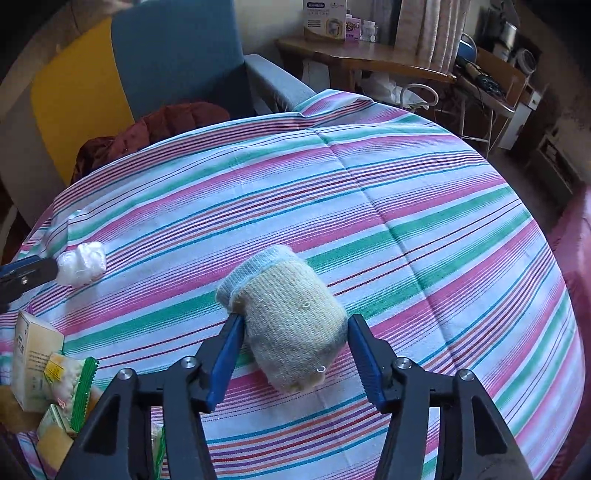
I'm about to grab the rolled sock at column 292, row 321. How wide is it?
52 mm wide.

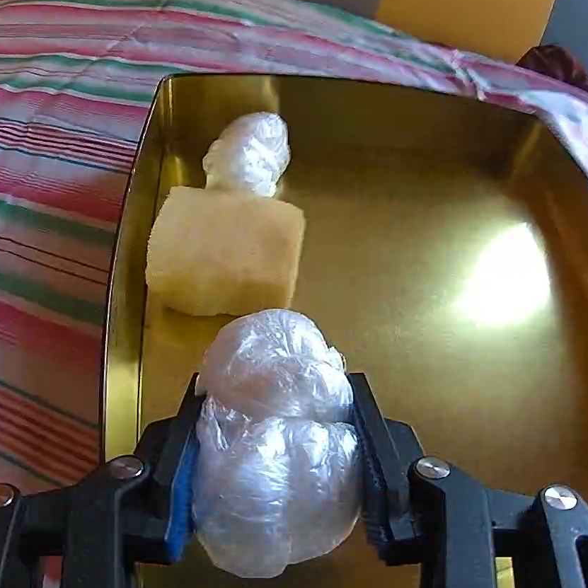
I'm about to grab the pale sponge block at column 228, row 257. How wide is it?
62 mm wide.

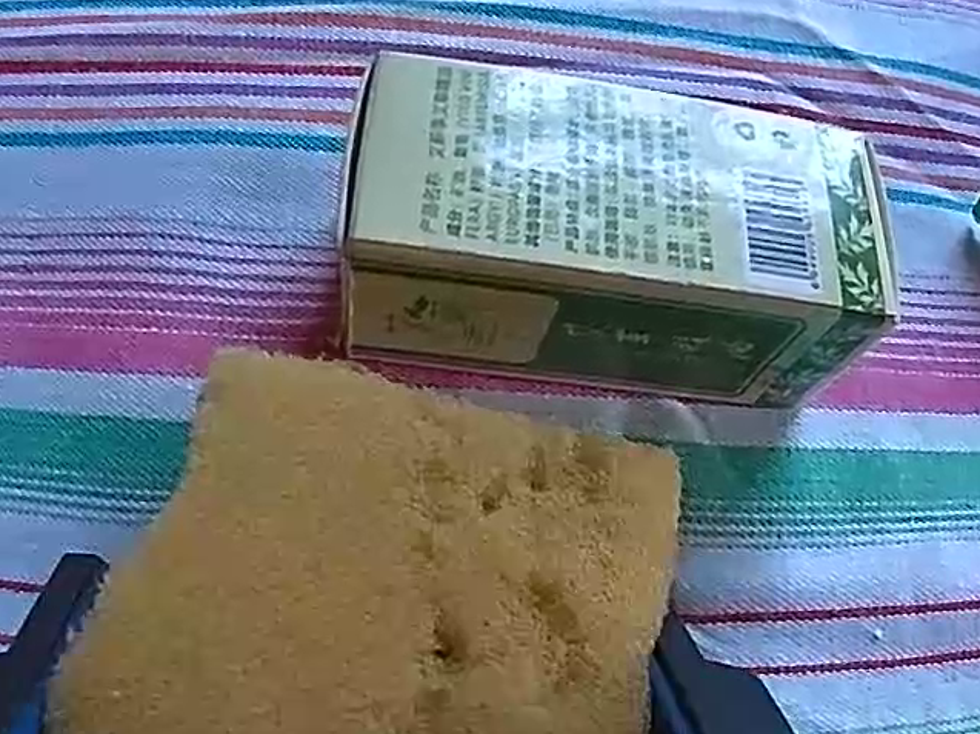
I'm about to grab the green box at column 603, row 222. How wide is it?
39 mm wide.

